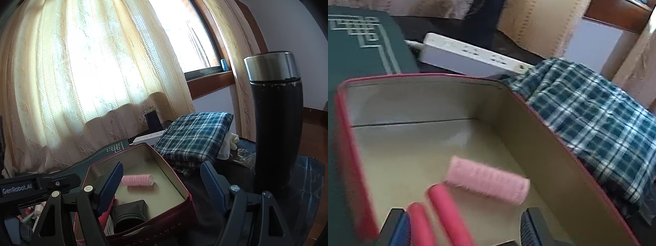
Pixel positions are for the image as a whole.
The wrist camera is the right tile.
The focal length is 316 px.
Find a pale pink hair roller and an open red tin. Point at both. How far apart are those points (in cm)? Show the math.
Pale pink hair roller: pixel (489, 181), depth ≈ 26.6 cm
Open red tin: pixel (348, 143), depth ≈ 20.5 cm
Offset across the image ≈ 10.6 cm
Depth offset = 26.6 − 20.5 = 6.1 cm
Straight-line distance = √(offset across the image² + depth offset²) = √(10.6² + 6.1²) = 12.2 cm
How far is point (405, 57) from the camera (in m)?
0.404
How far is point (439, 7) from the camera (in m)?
0.552
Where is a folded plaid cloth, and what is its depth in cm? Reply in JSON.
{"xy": [594, 123], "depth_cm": 33.3}
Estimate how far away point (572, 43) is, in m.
0.899
